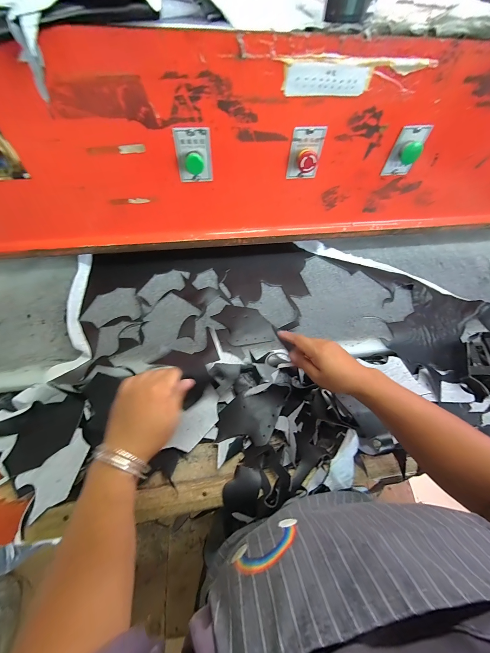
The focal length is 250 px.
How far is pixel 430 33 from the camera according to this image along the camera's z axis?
1.190 ft

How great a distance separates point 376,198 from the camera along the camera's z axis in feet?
1.927

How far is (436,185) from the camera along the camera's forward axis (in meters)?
0.567

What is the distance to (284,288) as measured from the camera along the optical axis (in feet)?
2.036

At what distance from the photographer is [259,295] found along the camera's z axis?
1.985 ft

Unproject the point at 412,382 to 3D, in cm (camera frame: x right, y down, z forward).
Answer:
(33.4, 11.3, 50.3)

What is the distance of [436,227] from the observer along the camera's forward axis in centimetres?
68.1

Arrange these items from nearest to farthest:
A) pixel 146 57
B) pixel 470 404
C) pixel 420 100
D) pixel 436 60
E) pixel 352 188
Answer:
1. pixel 146 57
2. pixel 436 60
3. pixel 420 100
4. pixel 470 404
5. pixel 352 188

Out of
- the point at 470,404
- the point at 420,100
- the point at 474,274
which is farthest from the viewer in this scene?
the point at 474,274

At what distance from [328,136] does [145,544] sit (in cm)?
144.8

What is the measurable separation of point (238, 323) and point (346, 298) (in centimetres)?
27.5

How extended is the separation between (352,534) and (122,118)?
1.998 ft

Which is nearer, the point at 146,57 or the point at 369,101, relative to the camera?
the point at 146,57

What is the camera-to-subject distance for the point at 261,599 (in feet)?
0.579

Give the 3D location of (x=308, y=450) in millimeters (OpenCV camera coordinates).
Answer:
(106, 209, 424)

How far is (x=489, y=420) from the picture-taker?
0.465 m

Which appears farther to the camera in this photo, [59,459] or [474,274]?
[474,274]

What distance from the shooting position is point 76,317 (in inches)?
20.95

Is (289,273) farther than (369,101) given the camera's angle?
Yes

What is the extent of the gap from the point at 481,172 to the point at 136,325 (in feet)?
2.738

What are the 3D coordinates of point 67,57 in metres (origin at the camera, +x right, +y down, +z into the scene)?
(-0.239, -0.363, 0.339)

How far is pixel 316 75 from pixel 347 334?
0.458 meters

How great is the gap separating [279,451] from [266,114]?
1.831ft
